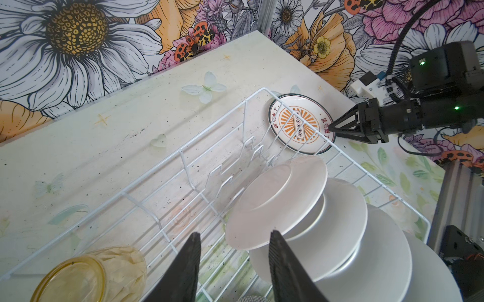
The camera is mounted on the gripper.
(1) If this photo were printed across a two-page spread, which page would the white dish at <325, 244> be on, left or right?
a. right
b. left
Solution: a
(2) Is a small leftward camera yaw a good way to centre the large round dish at <432, 286>?
a. yes
b. no
Solution: b
